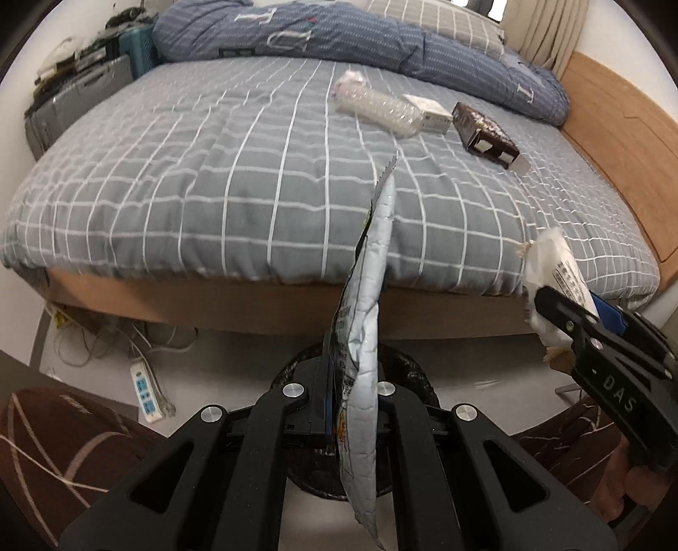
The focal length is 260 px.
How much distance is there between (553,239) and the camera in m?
0.126

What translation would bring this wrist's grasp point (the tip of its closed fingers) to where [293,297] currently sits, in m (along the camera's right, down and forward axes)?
(-0.052, -0.011, 0.184)

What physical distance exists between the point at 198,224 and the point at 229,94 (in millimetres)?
339

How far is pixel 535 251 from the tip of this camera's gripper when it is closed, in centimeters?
14.1

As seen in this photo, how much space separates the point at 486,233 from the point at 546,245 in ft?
0.400

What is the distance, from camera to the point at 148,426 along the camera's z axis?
478 mm

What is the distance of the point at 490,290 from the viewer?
0.881 feet

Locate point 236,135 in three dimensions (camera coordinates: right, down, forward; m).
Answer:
(-0.120, -0.170, 0.261)

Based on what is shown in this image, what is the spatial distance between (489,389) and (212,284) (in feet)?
2.604

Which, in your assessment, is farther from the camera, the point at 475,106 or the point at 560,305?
the point at 475,106

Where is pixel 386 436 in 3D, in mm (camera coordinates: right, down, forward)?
(14, 45, 63)

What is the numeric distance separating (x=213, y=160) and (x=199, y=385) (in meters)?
0.576

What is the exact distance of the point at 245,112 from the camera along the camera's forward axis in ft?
1.024

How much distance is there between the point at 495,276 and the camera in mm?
252

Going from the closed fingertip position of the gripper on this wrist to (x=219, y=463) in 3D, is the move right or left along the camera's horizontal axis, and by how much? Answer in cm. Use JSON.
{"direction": "left", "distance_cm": 3.0}

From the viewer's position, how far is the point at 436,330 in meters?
0.416

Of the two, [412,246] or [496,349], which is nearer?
[412,246]

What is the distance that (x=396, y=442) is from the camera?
55mm

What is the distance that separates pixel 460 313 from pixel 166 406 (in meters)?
0.706

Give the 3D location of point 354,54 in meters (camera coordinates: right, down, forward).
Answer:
(0.061, -0.764, 0.647)

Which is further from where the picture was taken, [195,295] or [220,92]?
[220,92]

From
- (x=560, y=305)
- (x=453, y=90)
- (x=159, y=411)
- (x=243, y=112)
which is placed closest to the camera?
(x=560, y=305)

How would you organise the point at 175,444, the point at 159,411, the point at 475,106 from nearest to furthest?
the point at 175,444 < the point at 159,411 < the point at 475,106

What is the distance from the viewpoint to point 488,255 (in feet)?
0.805

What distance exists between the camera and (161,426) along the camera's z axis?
490mm

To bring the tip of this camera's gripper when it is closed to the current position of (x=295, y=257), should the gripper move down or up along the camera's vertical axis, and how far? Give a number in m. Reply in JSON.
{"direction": "up", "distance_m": 0.053}

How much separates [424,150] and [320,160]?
0.161 metres
